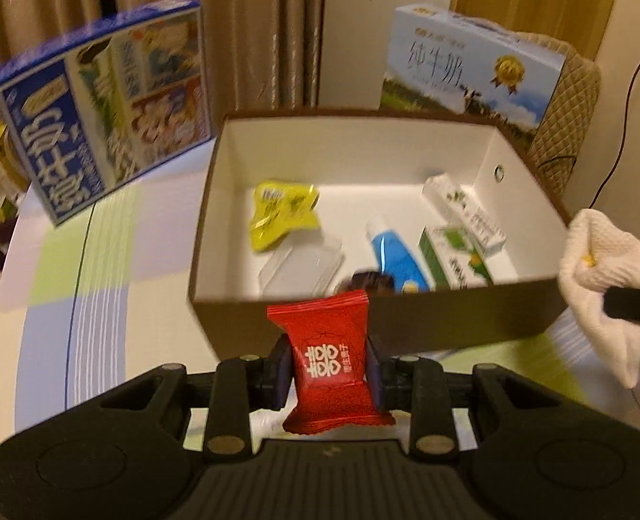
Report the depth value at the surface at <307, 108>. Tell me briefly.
Roughly 37.6 centimeters from the viewpoint.

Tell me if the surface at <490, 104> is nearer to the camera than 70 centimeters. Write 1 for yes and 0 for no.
1

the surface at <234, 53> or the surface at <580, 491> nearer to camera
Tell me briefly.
The surface at <580, 491>, by the look of it.

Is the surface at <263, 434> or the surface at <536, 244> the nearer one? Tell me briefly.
Should be the surface at <263, 434>.

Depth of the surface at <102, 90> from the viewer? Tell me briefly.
33.8 centimeters.

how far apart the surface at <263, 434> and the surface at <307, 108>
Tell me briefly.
The distance is about 33.2 centimeters.

